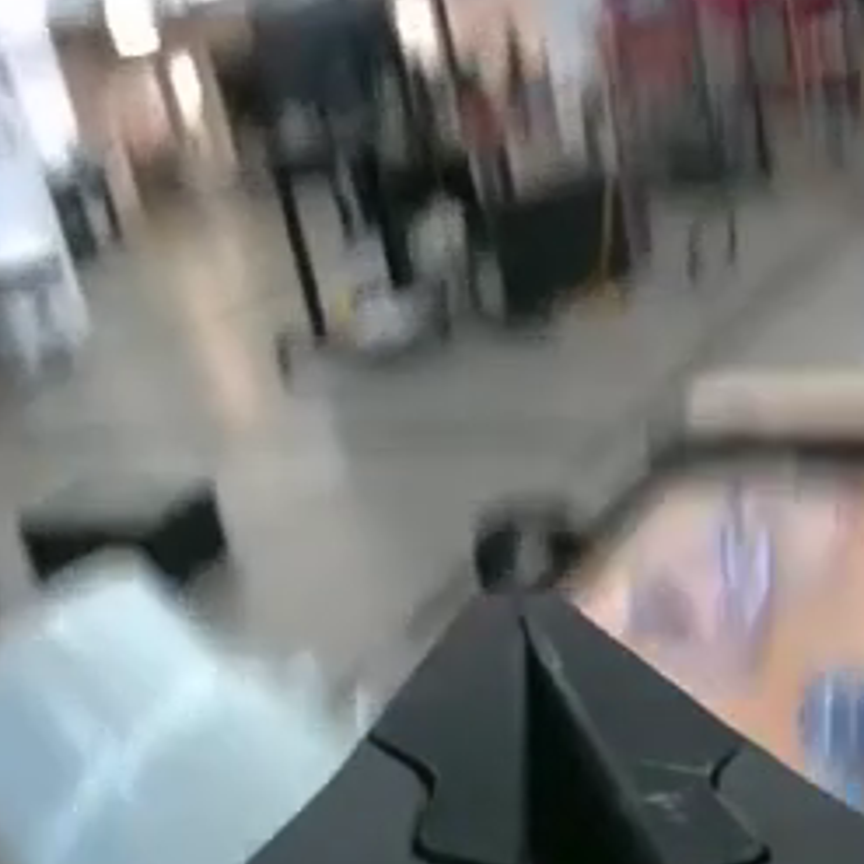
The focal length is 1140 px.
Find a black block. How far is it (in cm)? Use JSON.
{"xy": [145, 515], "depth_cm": 307.3}
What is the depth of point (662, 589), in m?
0.635
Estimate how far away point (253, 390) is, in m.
4.662
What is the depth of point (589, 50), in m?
4.939
